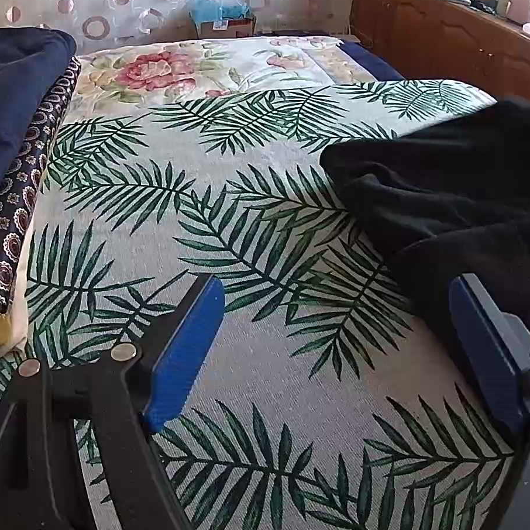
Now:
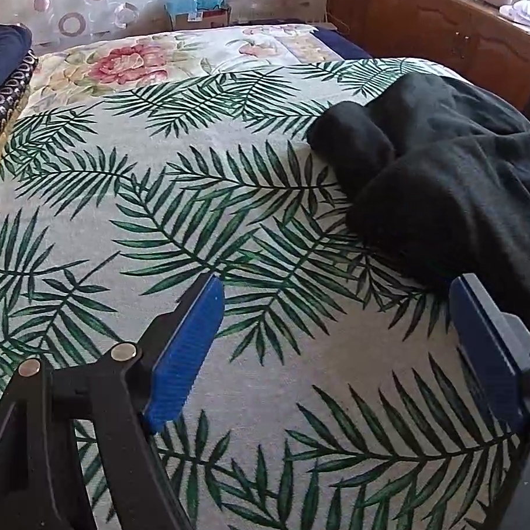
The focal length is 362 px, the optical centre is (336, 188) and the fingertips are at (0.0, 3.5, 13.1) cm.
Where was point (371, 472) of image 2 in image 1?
[439, 474]
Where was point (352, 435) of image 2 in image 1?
[423, 441]
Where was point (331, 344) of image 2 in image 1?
[401, 359]
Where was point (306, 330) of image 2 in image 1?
[379, 346]
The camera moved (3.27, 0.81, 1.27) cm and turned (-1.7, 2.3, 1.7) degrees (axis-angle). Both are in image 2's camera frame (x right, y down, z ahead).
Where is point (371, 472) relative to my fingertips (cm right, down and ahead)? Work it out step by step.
Same point in image 1: (439, 474)
Lens distortion: too large to triangulate
Depth by eye ~ 12.0 cm
Right of the camera ~ 1.5 cm
Down from the camera ~ 12.3 cm
Offset = (right, down, depth) - fingertips = (1.5, 12.3, 12.0) - (0.0, 3.5, 13.1) = (1.5, 8.8, -1.1) cm
Would the fingertips close on that exact spot? no
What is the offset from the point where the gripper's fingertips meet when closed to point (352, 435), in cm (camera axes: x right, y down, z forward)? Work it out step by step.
Same point in image 1: (423, 441)
Lens distortion: too large to triangulate
Depth by eye ~ 13.3 cm
Right of the camera ~ 0.7 cm
Down from the camera ~ 11.0 cm
Offset = (right, down, depth) - fingertips = (0.7, 11.0, 13.3) - (0.0, 3.5, 13.1) = (0.7, 7.5, 0.2) cm
Would the fingertips close on that exact spot? no
